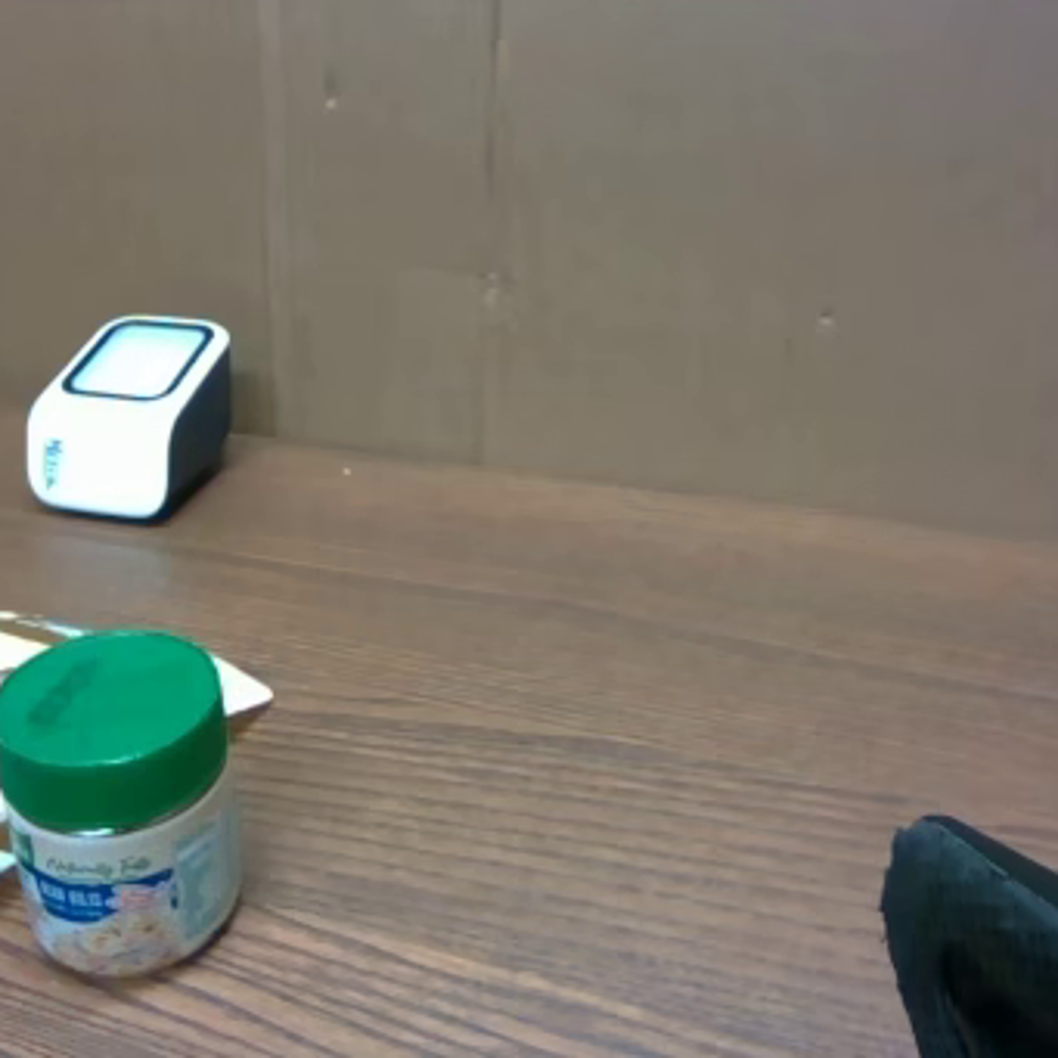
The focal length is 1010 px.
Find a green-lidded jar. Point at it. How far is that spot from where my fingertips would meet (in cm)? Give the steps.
Where the fingertips would meet: at (407, 865), depth ≈ 9.5 cm
Green-lidded jar: at (113, 746), depth ≈ 27.2 cm
Ahead = object depth - fingertip depth = 27.2 - 9.5 = 17.7 cm
Right of the fingertips ≈ -8.0 cm
Down from the fingertips ≈ 3.3 cm
Distance = √(ahead² + right² + down²) = √(17.7² + (-8.0)² + 3.3²) = 19.7 cm
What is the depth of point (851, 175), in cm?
52.6
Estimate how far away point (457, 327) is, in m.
0.631
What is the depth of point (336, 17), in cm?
58.0
